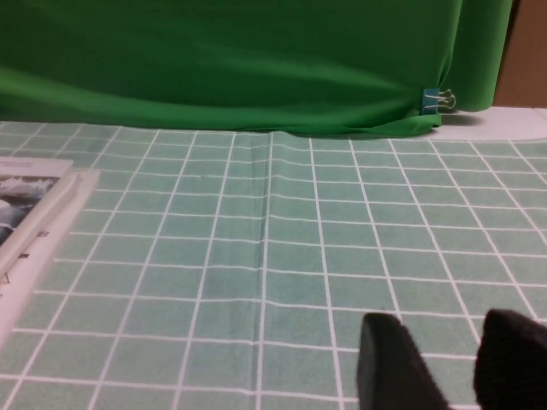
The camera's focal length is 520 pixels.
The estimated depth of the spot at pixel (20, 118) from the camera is 61.0 cm.
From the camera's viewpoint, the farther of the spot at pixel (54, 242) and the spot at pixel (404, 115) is the spot at pixel (404, 115).
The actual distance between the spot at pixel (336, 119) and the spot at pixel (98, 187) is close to 29.2 cm.
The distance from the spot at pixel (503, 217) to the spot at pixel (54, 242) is 37.9 cm.
